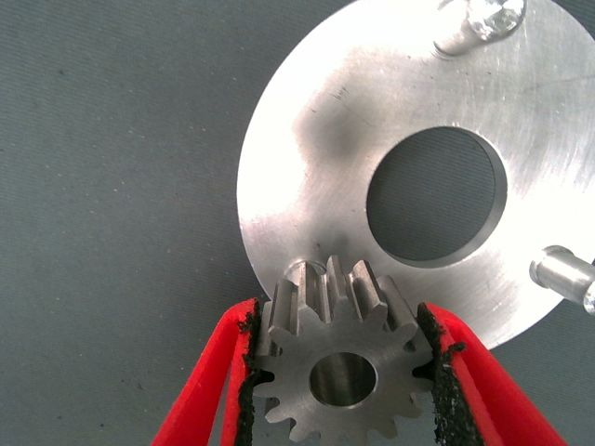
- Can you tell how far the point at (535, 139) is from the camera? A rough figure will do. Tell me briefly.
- In camera coordinates, the point at (535, 139) has a depth of 5 inches.
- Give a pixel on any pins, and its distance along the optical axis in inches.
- (563, 272), 5 inches
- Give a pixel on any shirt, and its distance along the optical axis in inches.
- I can't tell, because I don't see any shirt.
